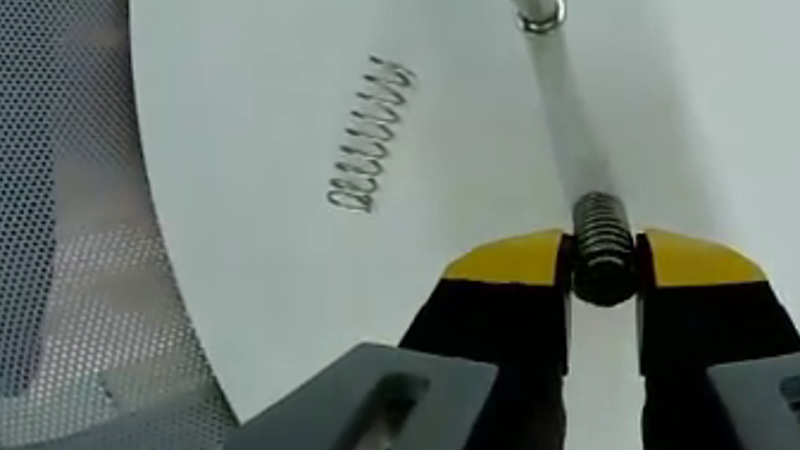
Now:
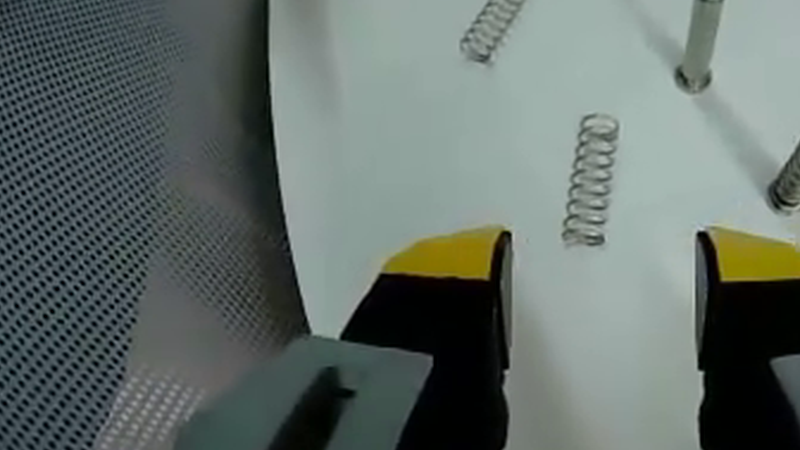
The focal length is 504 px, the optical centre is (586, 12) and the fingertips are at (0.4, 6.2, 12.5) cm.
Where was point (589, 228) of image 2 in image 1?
[361, 180]
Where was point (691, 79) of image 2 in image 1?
[530, 20]
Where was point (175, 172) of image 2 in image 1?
[67, 34]
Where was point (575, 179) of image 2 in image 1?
[351, 123]
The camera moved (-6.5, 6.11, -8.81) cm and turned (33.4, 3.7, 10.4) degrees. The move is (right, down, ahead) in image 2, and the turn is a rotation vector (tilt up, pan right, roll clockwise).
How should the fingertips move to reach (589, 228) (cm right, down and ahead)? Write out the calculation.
Same point in image 1: (361, 180)
Lens distortion: large, but it mostly cancels out here
Without the rotation = (361, 180) rotated by (-33.4, -3.7, -10.4) degrees = (264, 759)
Shift in y = 759 - 228 = 531 px
Pixels from centre = 759 - 12 = 747 px
Depth = (focal length × move down - pixels from centre × move ahead) / shift = (504 × 6.11 - 747 × (-8.81)) / 531 = (3079.44 - (-6581.07)) / 531 = 9660.51 / 531 = 18.2 cm
Right of the camera ≈ 0.1 cm
Down from the camera ≈ 8.3 cm
Offset = (right, down, depth) - fingertips = (0.1, 8.3, 18.2) - (0.4, 6.2, 12.5) = (-0.3, 2.1, 5.7) cm
Between the fingers? no
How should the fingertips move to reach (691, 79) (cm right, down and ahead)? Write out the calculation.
Same point in image 1: (530, 20)
Lens distortion: small
Without the rotation = (530, 20) rotated by (-33.4, -3.7, -10.4) degrees = (514, 373)
Shift in y = 373 - 79 = 294 px
Pixels from centre = 373 - 12 = 361 px
Depth = (focal length × move down - pixels from centre × move ahead) / shift = (504 × 6.11 - 361 × (-8.81)) / 294 = (3079.44 - (-3180.41)) / 294 = 6259.85 / 294 = 21.3 cm
Right of the camera = (x - centre x) × depth / focal length = (691 - 586) × 21.3 / 504 = 4.4 cm
Down from the camera = (y - centre y) × depth / focal length = (79 - 12) × 21.3 / 504 = 2.8 cm
Offset = (right, down, depth) - fingertips = (4.4, 2.8, 21.3) - (0.4, 6.2, 12.5) = (4.0, -3.4, 8.8) cm
Between the fingers? no
